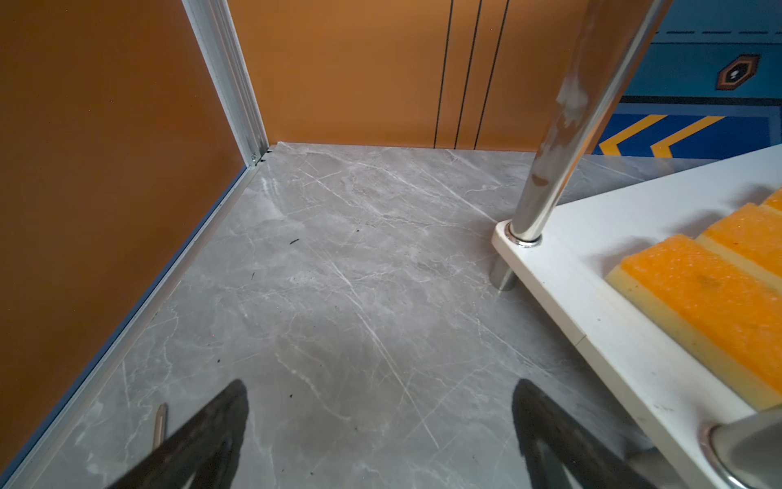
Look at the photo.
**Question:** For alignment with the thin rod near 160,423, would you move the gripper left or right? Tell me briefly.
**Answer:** It's left for the thin rod near 160,423.

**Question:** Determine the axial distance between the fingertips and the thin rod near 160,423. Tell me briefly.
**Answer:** About 6.3 centimeters, forward only.

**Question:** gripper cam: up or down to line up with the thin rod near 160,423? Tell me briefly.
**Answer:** The gripper should go down.

